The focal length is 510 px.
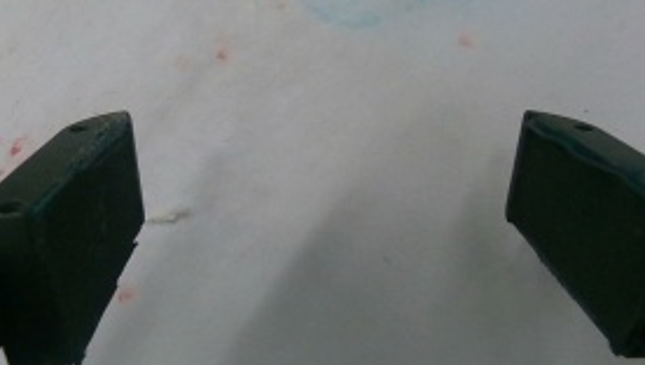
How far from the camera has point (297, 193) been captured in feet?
0.424

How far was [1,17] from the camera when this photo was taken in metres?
0.198

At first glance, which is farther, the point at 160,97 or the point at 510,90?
the point at 160,97

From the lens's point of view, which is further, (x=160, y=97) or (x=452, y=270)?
(x=160, y=97)

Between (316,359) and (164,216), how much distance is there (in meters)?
0.058

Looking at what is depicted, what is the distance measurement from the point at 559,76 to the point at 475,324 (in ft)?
0.202

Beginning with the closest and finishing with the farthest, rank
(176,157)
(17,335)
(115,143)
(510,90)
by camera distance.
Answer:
1. (17,335)
2. (115,143)
3. (510,90)
4. (176,157)

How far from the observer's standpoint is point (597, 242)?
0.078 m

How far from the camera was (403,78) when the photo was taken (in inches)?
5.26

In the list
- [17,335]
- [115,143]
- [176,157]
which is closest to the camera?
[17,335]

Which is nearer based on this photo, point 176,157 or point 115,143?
point 115,143

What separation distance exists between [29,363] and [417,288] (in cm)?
7.5

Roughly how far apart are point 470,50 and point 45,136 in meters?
0.135

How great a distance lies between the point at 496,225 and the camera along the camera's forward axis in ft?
0.370

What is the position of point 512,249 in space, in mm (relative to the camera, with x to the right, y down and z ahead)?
(40, 14, 110)

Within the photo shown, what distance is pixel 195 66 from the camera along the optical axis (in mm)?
156

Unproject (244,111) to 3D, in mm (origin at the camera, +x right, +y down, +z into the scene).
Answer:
(-23, -20, 144)

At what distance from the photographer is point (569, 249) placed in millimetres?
84

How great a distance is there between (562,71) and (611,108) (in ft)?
0.046

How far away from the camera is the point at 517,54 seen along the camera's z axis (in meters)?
0.127

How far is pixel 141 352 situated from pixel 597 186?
107mm

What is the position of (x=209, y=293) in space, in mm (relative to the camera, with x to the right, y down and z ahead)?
(-28, 28, 125)

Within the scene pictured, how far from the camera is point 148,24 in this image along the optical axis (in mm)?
170
